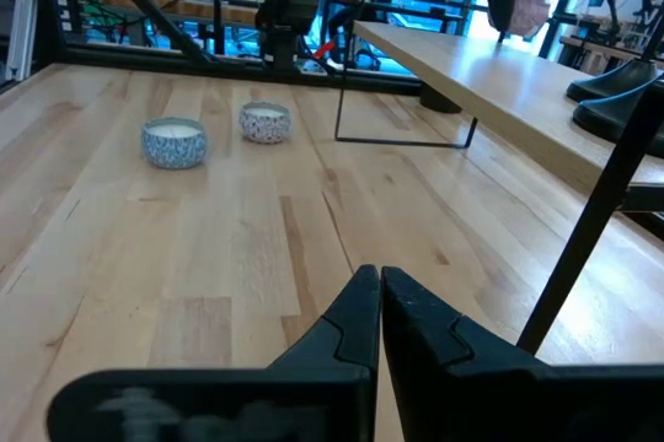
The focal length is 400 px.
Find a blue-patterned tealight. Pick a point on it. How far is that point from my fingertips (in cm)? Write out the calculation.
Where the fingertips would meet: pixel (388, 288), depth ≈ 10.9 cm
Blue-patterned tealight: pixel (172, 135), depth ≈ 38.0 cm
Forward = object depth - fingertip depth = 38.0 - 10.9 = 27.1 cm
Right of the fingertips ≈ -17.9 cm
Down from the fingertips ≈ -9.9 cm
Straight-line distance = sqrt(forward^2 + right^2 + down^2) = sqrt(27.1^2 + (-17.9)^2 + (-9.9)^2) = 34.0 cm
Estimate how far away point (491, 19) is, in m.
0.424
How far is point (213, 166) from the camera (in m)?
0.413
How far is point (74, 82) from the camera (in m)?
0.560
